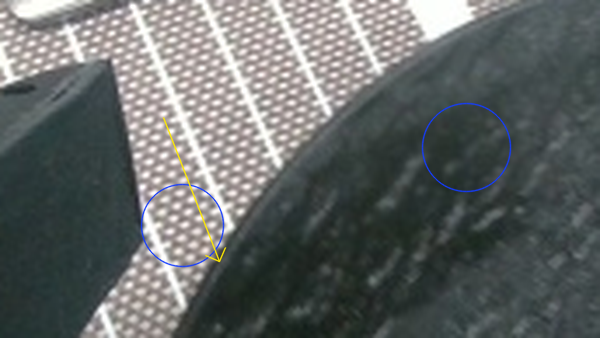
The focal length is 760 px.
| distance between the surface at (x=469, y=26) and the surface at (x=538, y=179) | 2.9 cm |
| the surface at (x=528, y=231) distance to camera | 12.6 cm |
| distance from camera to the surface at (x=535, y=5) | 12.8 cm |
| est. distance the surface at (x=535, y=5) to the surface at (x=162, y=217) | 7.7 cm |
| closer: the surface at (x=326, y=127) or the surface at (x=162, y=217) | the surface at (x=326, y=127) |
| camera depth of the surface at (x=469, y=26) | 12.8 cm |
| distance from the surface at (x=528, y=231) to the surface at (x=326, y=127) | 3.9 cm |
